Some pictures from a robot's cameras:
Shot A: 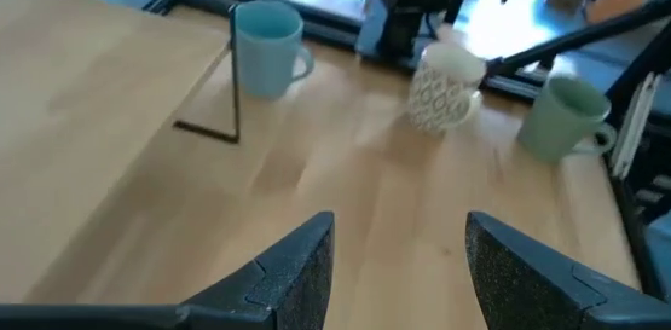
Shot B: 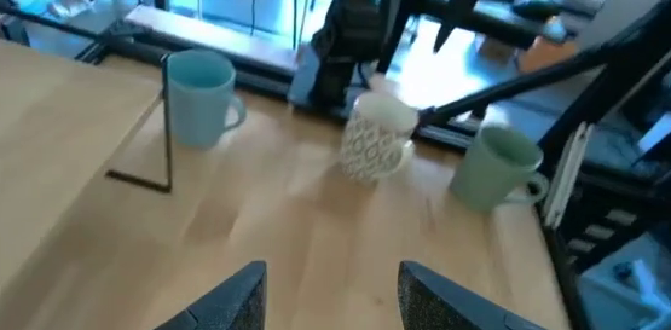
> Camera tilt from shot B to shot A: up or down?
down
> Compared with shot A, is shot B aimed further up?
yes
